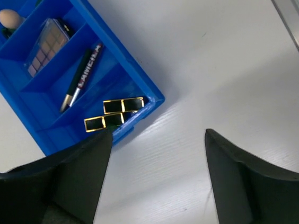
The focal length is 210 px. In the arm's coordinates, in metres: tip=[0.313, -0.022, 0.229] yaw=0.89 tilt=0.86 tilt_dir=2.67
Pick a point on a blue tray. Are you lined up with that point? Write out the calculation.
Blue tray: at (145, 89)
Spot straight below the gripper: (192, 113)
Gap right in the image ≈ -0.054 m
Gap up in the image ≈ 0.037 m
Image right, in the arm's axes = (cos(yaw), sin(yaw)) = (cos(0.89), sin(0.89)) = (0.629, 0.777)
Image up, in the arm's axes = (-sin(yaw), cos(yaw)) = (-0.777, 0.629)
Move = gap right * image right + gap up * image up = -0.054 * (0.629, 0.777) + 0.037 * (-0.777, 0.629) = (-0.063, -0.019) m
Goal = tip + move = (0.313, -0.022) + (-0.063, -0.019) = (0.250, -0.041) m
Length of the move = sqrt((-0.063)^2 + (-0.019)^2) = 0.066 m
Lined up (within 0.02 m)? 0.066 >= 0.02, so no
